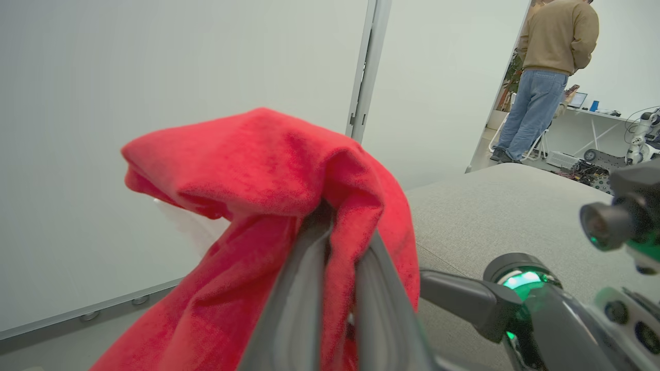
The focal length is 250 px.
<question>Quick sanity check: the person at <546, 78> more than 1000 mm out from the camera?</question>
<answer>Yes.</answer>
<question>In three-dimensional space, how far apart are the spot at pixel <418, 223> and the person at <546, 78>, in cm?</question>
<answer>235.6 cm.</answer>
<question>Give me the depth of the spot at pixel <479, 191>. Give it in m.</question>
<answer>0.700 m.</answer>
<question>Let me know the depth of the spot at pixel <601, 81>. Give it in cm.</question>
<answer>278.8 cm.</answer>
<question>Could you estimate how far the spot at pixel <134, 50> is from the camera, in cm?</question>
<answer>39.5 cm.</answer>
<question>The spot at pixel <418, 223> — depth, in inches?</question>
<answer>20.7 in.</answer>
